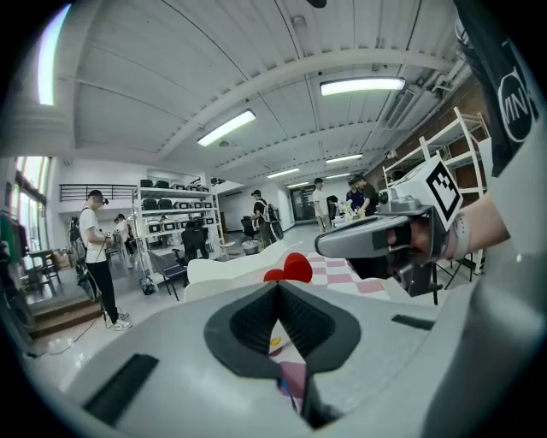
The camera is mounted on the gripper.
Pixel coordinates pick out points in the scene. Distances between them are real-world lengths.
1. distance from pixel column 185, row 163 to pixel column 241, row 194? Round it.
around 8 feet
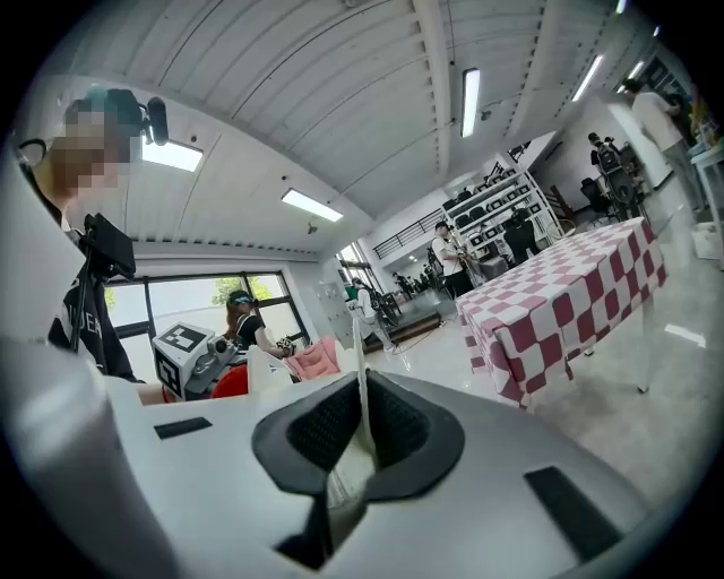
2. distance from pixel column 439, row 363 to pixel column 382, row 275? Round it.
around 14 feet
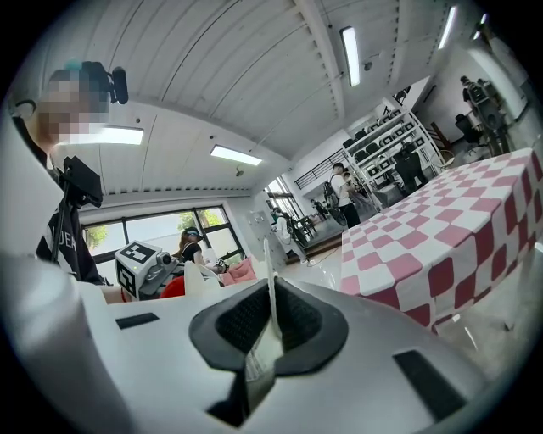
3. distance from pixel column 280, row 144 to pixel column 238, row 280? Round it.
around 11 feet
